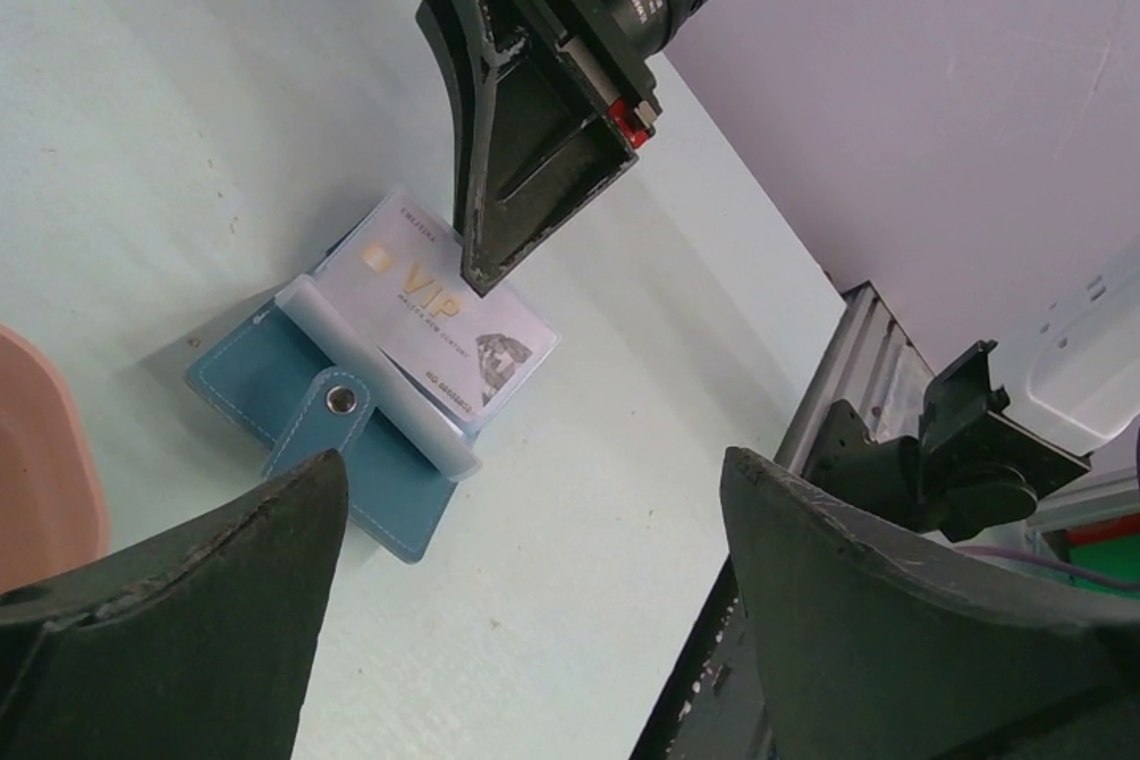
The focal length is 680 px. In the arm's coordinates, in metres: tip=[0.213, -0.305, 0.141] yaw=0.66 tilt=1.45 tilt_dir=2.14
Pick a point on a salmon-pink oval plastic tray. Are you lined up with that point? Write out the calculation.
Salmon-pink oval plastic tray: at (21, 491)
Spot straight below the gripper: (309, 590)
Gap right in the picture: about -0.092 m
Gap up in the picture: about 0.014 m
Picture right, in the arm's axes = (cos(yaw), sin(yaw)) = (cos(0.66), sin(0.66)) = (0.790, 0.613)
Picture up, in the arm's axes = (-sin(yaw), cos(yaw)) = (-0.613, 0.790)
Move = gap right * picture right + gap up * picture up = -0.092 * (0.790, 0.613) + 0.014 * (-0.613, 0.790) = (-0.081, -0.045) m
New position = tip + move = (0.213, -0.305) + (-0.081, -0.045) = (0.132, -0.350) m
Distance to move = sqrt((-0.081)^2 + (-0.045)^2) = 0.093 m
Lined up (within 0.02 m)? 0.093 >= 0.02, so no
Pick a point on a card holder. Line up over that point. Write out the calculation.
Card holder: at (263, 376)
Spot straight below the gripper: (309, 590)
Gap right in the picture: about -0.037 m
Gap up in the picture: about 0.064 m
Picture right, in the arm's axes = (cos(yaw), sin(yaw)) = (cos(0.66), sin(0.66)) = (0.790, 0.613)
Picture up, in the arm's axes = (-sin(yaw), cos(yaw)) = (-0.613, 0.790)
Move = gap right * picture right + gap up * picture up = -0.037 * (0.790, 0.613) + 0.064 * (-0.613, 0.790) = (-0.068, 0.028) m
New position = tip + move = (0.213, -0.305) + (-0.068, 0.028) = (0.145, -0.277) m
Distance to move = sqrt((-0.068)^2 + 0.028^2) = 0.074 m
Lined up already (within 0.02 m)? 0.074 >= 0.02, so no
